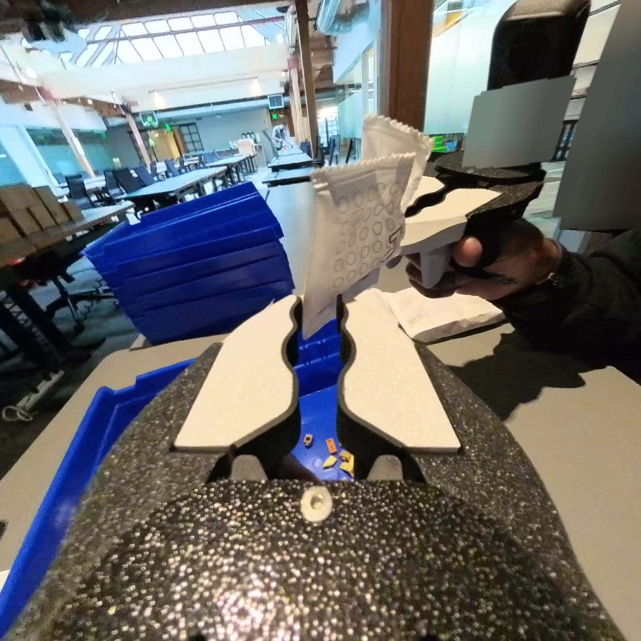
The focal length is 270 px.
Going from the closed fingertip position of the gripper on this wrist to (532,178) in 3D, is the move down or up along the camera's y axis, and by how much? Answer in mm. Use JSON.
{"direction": "up", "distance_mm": 87}

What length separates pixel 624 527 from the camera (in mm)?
216

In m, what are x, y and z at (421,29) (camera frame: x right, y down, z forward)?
(0.422, -1.215, 1.123)

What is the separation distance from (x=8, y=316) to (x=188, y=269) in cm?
200.8

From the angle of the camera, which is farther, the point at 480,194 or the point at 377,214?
the point at 480,194

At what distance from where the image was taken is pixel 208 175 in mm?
4397

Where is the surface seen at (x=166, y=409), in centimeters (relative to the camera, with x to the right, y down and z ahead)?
(-4.0, 2.3, 7.1)

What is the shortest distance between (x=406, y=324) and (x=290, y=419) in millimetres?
384

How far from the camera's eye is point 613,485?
23.9 centimetres

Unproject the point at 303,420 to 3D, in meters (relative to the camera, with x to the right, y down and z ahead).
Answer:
(-0.020, 0.122, 0.328)

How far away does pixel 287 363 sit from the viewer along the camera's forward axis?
8.6 centimetres

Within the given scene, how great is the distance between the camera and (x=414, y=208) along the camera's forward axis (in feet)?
0.60

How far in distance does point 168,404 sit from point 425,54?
5.516 ft

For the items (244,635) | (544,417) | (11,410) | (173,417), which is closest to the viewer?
(244,635)

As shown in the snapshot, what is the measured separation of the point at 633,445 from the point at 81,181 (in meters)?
6.63

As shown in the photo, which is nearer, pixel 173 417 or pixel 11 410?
pixel 173 417

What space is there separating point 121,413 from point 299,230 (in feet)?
3.09

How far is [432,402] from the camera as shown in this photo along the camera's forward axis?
2.88 inches

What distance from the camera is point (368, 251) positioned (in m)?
0.13

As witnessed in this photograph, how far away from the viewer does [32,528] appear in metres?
0.17

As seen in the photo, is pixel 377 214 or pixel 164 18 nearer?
pixel 377 214

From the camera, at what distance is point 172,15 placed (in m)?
4.15

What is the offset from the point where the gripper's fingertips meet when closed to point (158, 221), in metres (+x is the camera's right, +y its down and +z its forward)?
(-0.339, -0.197, 0.422)

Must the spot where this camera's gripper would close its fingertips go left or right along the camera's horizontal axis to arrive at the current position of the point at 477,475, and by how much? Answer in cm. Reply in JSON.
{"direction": "right", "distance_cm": 3.4}

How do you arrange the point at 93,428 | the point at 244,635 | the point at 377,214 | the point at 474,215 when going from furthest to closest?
1. the point at 93,428
2. the point at 474,215
3. the point at 377,214
4. the point at 244,635

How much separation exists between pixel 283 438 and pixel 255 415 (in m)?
0.01

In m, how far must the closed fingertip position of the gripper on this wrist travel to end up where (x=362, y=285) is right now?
0.03
